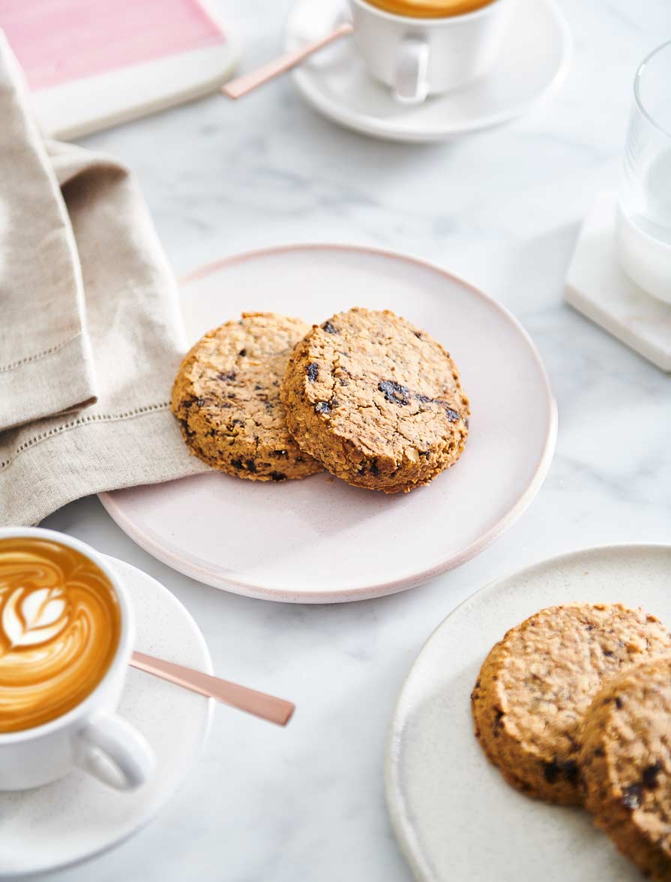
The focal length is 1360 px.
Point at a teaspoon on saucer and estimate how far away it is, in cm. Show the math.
Pixel: (218, 689)
Opposite edges: (131, 657), (290, 715)
Span in the image = √((290 - 131)² + (715 - 657)²) = 169 px
True span ≈ 6.9 cm
Depth = focal length · true span / span in the image = 1360 · 6.9 / 169 = 55.5 cm
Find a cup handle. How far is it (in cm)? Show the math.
Pixel: (114, 752)
Opposite edges: (82, 727), (148, 778)
Span in the image = √((148 - 82)² + (778 - 727)²) = 83 px
True span ≈ 3.2 cm
Depth = focal length · true span / span in the image = 1360 · 3.2 / 83 = 52.4 cm
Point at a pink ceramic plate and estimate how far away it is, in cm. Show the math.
Pixel: (323, 506)
Opposite edges: (181, 570), (516, 323)
Span in the image = √((516 - 181)² + (570 - 323)²) = 416 px
True span ≈ 20.0 cm
Depth = focal length · true span / span in the image = 1360 · 20.0 / 416 = 65.4 cm
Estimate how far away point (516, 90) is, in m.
0.863
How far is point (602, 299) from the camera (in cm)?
75.1
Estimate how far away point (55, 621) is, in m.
0.539
